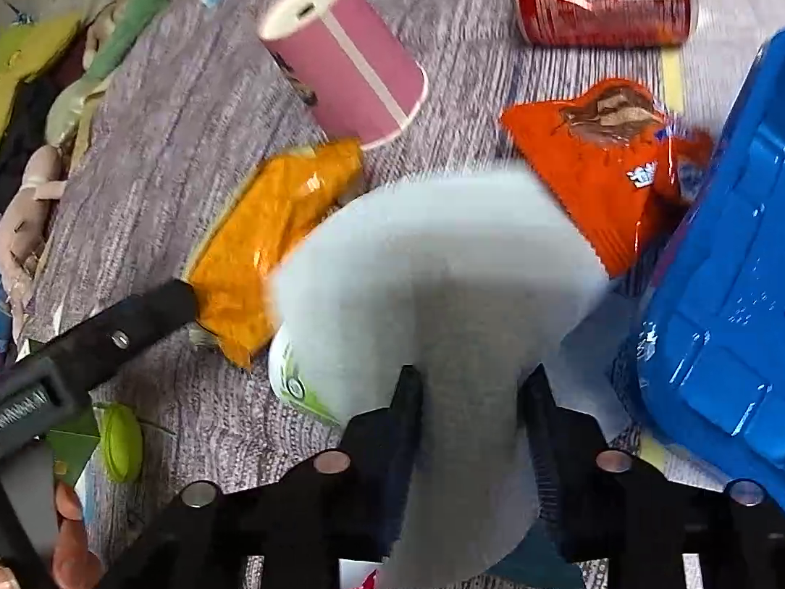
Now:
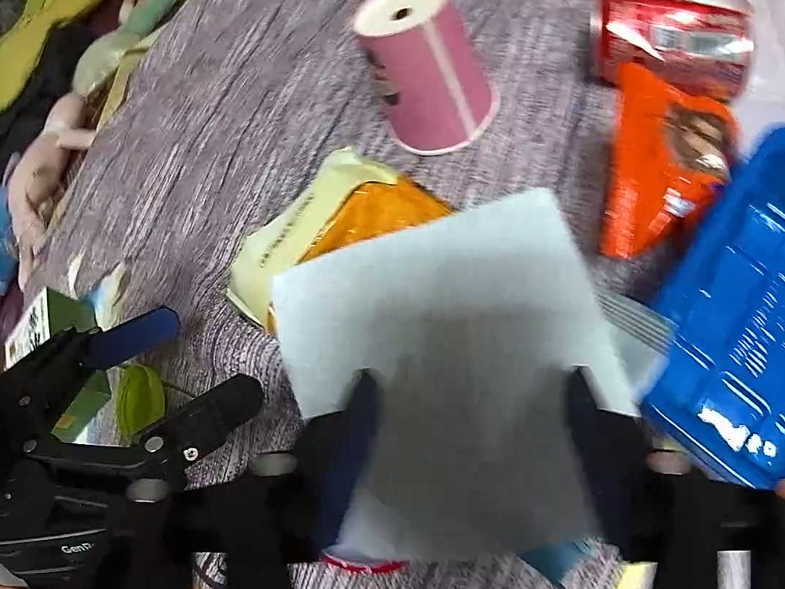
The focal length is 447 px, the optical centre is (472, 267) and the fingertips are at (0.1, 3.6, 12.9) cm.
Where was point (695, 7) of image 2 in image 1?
out of view
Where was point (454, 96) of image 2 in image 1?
[374, 87]
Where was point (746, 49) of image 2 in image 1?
out of view
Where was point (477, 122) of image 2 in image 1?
[407, 110]
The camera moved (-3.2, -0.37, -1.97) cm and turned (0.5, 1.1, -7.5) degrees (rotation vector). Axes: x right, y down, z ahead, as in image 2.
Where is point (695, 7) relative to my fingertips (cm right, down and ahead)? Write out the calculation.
In image 1: out of view, so can't triangulate
Depth: about 19.8 cm
Right of the camera: about 12.7 cm
Down from the camera: about -14.7 cm
From the fingertips = (right, down, depth) - fingertips = (12.7, -14.7, 19.8) - (0.1, 3.6, 12.9) = (12.6, -18.3, 6.9) cm
Between the fingers? no
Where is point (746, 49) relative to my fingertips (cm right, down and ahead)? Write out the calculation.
In image 1: out of view, so can't triangulate
Depth: about 18.9 cm
Right of the camera: about 15.0 cm
Down from the camera: about -11.9 cm
From the fingertips = (right, down, depth) - fingertips = (15.0, -11.9, 18.9) - (0.1, 3.6, 12.9) = (14.9, -15.5, 6.0) cm
Between the fingers? no
